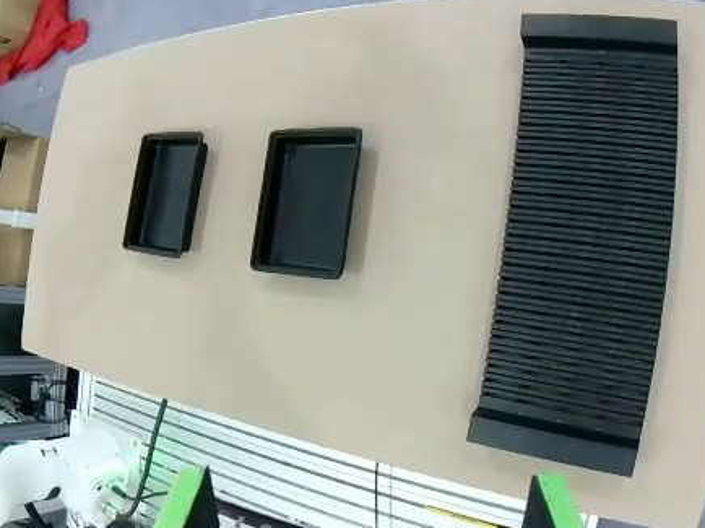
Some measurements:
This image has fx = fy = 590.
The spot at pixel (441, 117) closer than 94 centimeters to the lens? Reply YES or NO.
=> YES
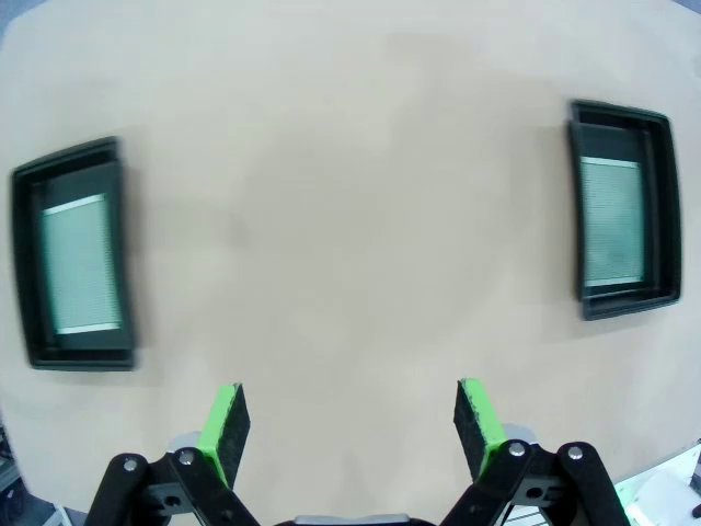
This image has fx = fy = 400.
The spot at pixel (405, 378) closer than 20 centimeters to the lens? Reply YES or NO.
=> NO
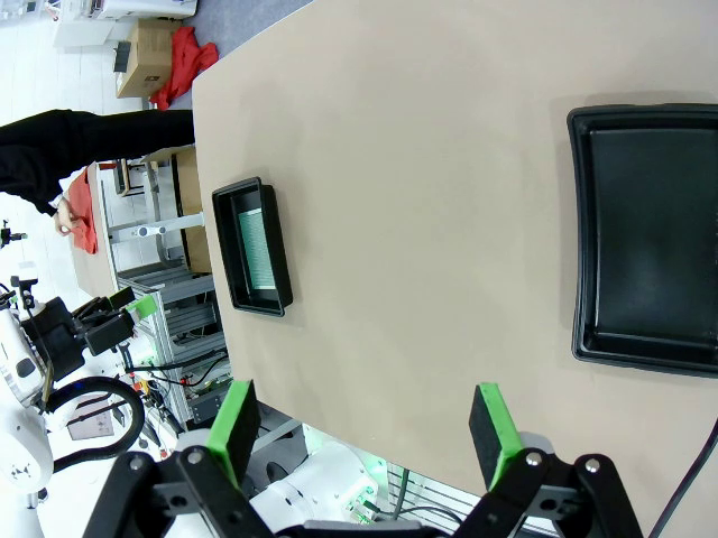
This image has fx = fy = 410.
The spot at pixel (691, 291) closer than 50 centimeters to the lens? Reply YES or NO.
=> YES
